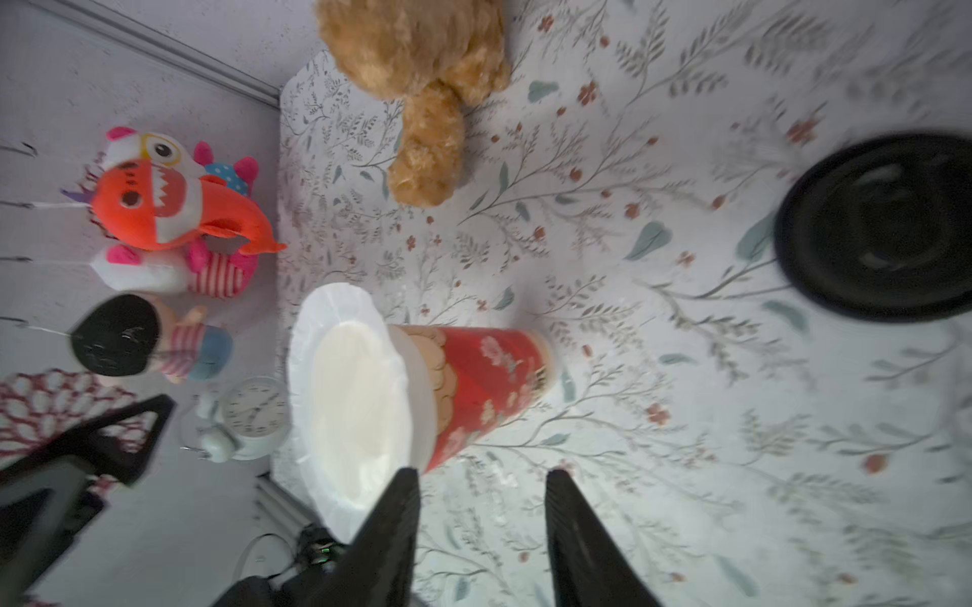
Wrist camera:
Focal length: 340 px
### How far ahead of the fingertips is the black lid, measured along the gripper's pointing direction?
Around 107 millimeters forward.

### does the tool need to go right to center on the black lid
yes

### From what the wrist cam shows, up or down to be dead-on the black lid?
Direction: up.

